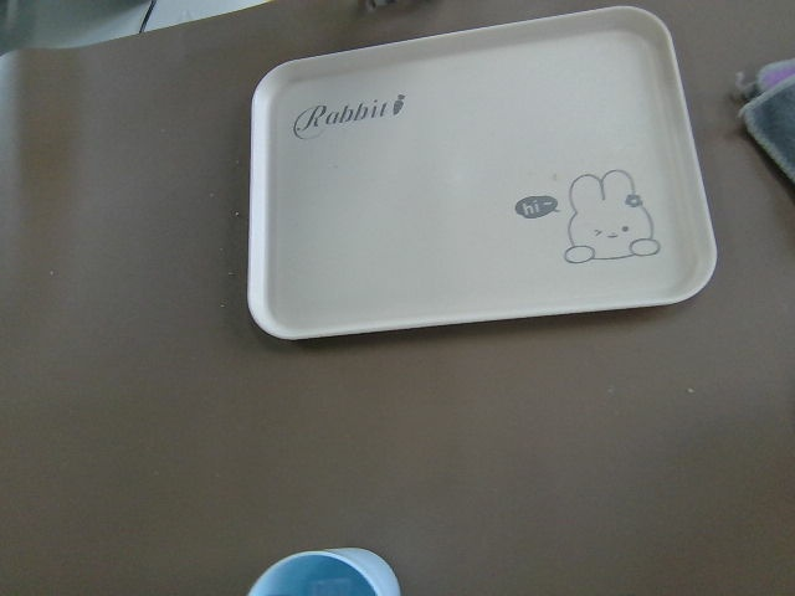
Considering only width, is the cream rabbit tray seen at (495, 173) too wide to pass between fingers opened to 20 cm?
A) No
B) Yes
B
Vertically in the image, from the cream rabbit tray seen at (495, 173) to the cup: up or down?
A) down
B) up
A
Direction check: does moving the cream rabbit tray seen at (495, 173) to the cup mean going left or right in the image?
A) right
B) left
B
